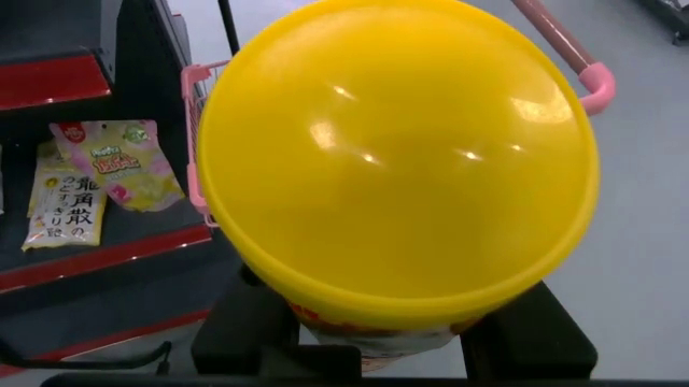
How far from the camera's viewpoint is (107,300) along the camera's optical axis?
101.7 centimetres

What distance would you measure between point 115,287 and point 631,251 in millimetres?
1855

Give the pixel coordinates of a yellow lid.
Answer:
[397,151]

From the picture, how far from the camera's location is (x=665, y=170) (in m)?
1.62

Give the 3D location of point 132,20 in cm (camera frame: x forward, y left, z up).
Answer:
(63.1, 37.6, 31.5)

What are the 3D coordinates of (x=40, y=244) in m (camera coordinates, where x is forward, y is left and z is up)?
(0.670, 0.573, -0.094)

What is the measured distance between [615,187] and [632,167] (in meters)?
0.17

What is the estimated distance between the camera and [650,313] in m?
1.25

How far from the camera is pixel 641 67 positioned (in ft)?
6.31

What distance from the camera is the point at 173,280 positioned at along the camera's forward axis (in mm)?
1053

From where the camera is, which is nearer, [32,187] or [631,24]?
[32,187]

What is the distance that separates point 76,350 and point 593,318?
163.4cm

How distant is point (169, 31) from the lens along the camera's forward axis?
0.68 meters

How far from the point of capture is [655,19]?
6.829 ft

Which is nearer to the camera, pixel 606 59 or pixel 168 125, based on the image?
pixel 168 125

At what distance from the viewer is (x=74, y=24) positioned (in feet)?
1.25

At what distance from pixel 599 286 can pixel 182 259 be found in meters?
1.48

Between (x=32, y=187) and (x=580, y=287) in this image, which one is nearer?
(x=32, y=187)
